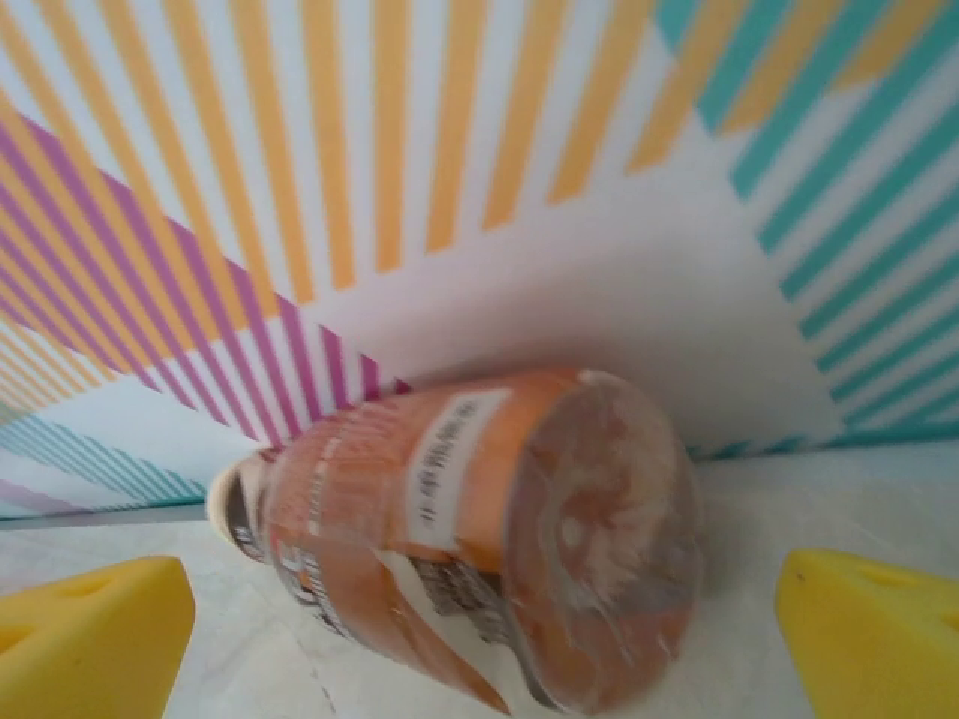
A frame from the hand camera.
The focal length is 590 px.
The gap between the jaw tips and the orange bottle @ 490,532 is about 15mm.
